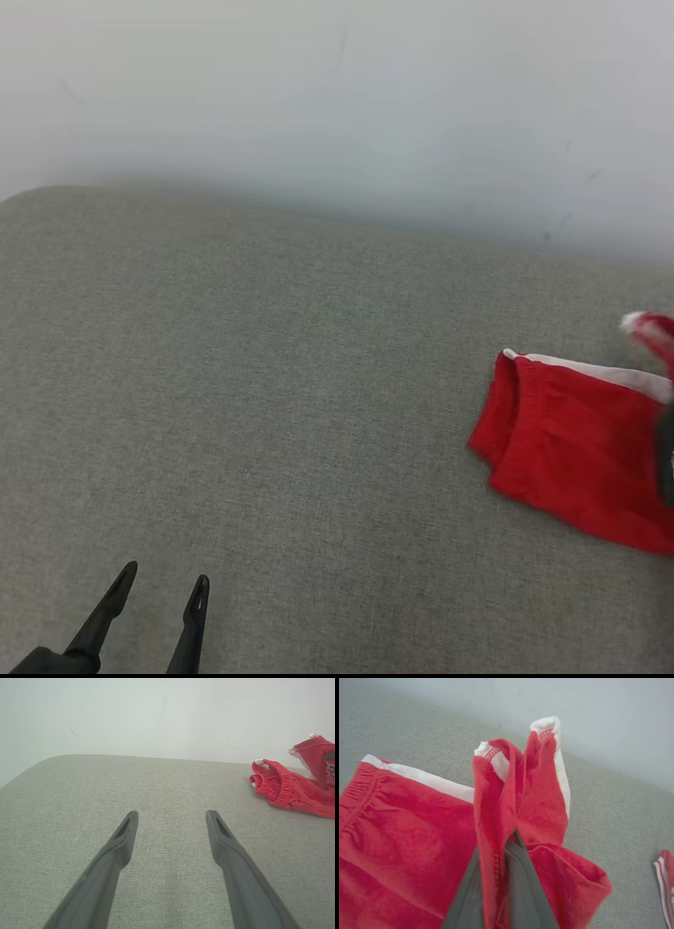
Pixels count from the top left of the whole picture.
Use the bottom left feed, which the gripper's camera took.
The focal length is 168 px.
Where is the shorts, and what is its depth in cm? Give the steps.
Position in the image: (312, 793)
Edge pixels: (307, 813), (322, 737)
Size in the image = √((322 - 307)² + (813 - 737)²) = 77 px
Actual size ≈ 13.6 cm
Distance from the camera = focal length · actual size / size in the image = 168 · 13.6 / 77 = 29.7 cm
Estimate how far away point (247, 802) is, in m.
0.31
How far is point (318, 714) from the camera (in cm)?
57.3
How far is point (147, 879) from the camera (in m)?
0.20
